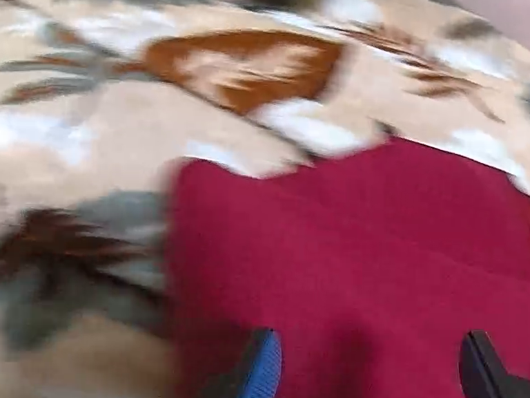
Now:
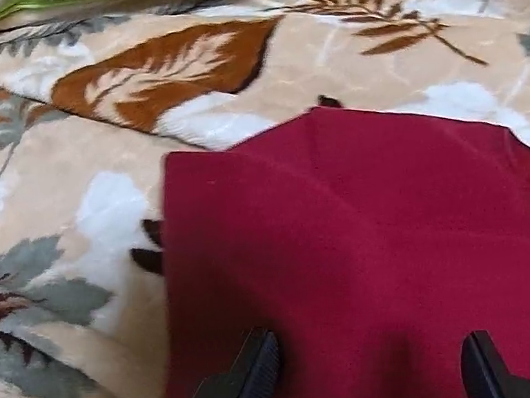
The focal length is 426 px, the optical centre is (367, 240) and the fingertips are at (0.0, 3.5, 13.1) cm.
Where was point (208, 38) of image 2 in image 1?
[287, 44]
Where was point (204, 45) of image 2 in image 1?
[287, 52]
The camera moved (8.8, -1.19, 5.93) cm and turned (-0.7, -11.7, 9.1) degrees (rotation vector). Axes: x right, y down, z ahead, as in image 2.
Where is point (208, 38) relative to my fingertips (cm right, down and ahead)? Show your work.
Same point in image 1: (287, 44)
Lens distortion: too large to triangulate
Depth by eye ≈ 25.3 cm
Right of the camera ≈ -10.9 cm
Down from the camera ≈ -13.8 cm
From the fingertips = (right, down, depth) - fingertips = (-10.9, -13.8, 25.3) - (0.0, 3.5, 13.1) = (-10.9, -17.3, 12.2) cm
Is that point where the fingertips would close? no
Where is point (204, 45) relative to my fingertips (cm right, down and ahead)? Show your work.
Same point in image 1: (287, 52)
Lens distortion: too large to triangulate
Depth by eye ≈ 25.2 cm
Right of the camera ≈ -11.0 cm
Down from the camera ≈ -13.1 cm
From the fingertips = (right, down, depth) - fingertips = (-11.0, -13.1, 25.2) - (0.0, 3.5, 13.1) = (-11.0, -16.6, 12.1) cm
Is that point where the fingertips would close? no
